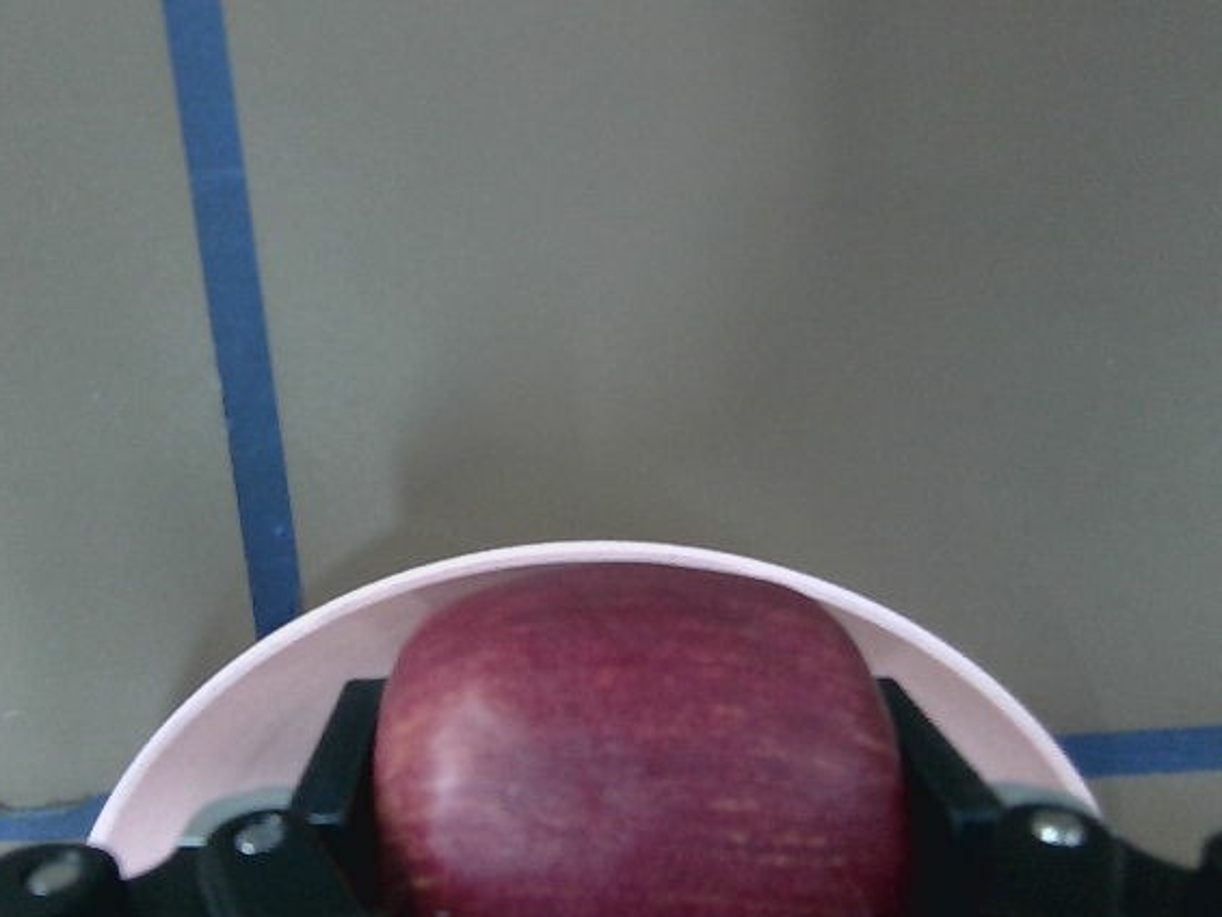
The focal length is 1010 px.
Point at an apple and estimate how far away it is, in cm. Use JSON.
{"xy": [643, 788], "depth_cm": 11.5}
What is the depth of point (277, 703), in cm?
17.6
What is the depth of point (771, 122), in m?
0.172
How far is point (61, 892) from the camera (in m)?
0.096
